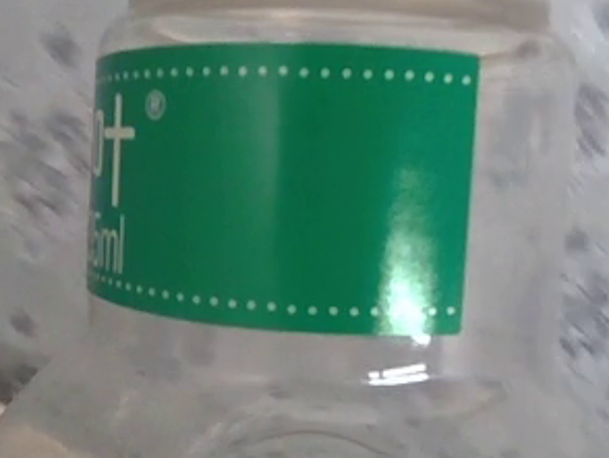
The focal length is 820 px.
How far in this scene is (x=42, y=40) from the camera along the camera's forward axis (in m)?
0.281

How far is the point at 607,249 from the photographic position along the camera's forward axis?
0.324 meters

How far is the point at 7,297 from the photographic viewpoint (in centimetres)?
34.1

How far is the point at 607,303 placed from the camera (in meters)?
0.338

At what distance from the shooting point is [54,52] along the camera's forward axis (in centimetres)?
28.4

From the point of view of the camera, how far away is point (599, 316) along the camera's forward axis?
342mm

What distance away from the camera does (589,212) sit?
315mm
